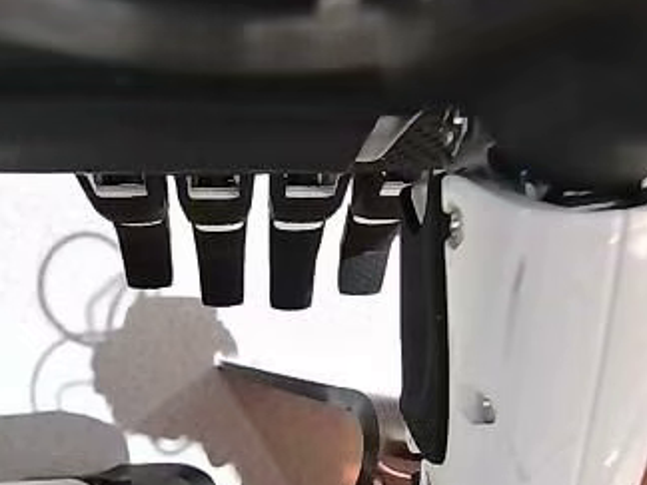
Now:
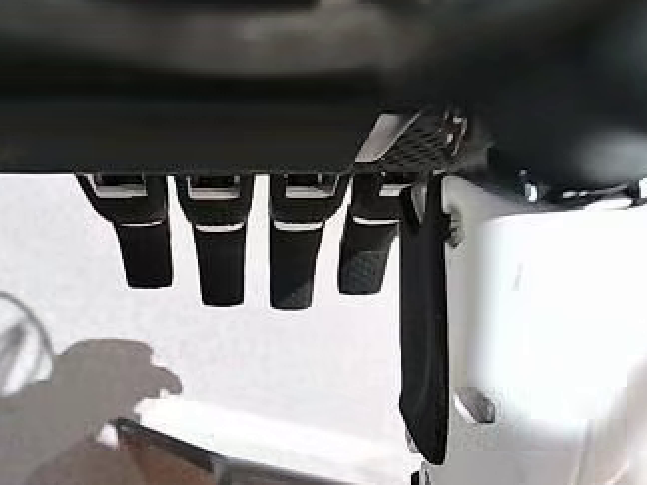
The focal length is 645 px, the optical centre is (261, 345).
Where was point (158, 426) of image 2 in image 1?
[264, 365]
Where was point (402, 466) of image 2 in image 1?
hidden
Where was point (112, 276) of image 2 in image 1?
hidden
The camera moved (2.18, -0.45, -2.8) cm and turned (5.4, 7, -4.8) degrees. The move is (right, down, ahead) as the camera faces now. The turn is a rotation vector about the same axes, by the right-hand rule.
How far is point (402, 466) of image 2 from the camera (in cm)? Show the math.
Same point in image 1: hidden, so can't triangulate
Depth by eye ≈ 72.2 cm
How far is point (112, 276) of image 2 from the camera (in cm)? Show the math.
Same point in image 1: hidden, so can't triangulate
Depth by eye ≈ 64.1 cm
